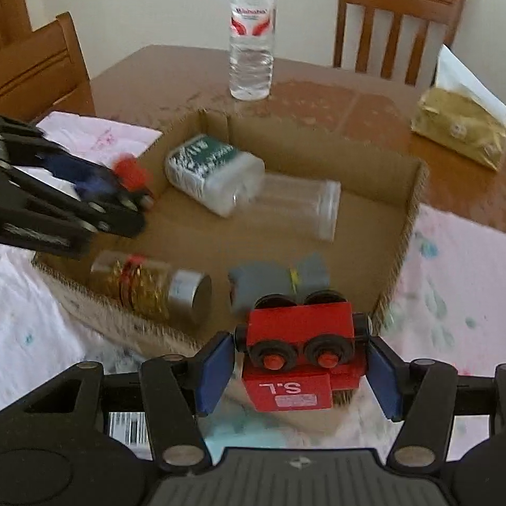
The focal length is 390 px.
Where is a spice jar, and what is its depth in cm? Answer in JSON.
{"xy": [162, 293], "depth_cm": 26.2}
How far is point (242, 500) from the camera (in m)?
0.047
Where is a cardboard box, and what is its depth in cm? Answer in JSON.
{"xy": [381, 181], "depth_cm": 37.7}
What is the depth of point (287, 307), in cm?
14.4
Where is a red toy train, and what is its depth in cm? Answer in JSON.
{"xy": [306, 352], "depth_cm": 12.6}
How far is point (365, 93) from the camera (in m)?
0.572
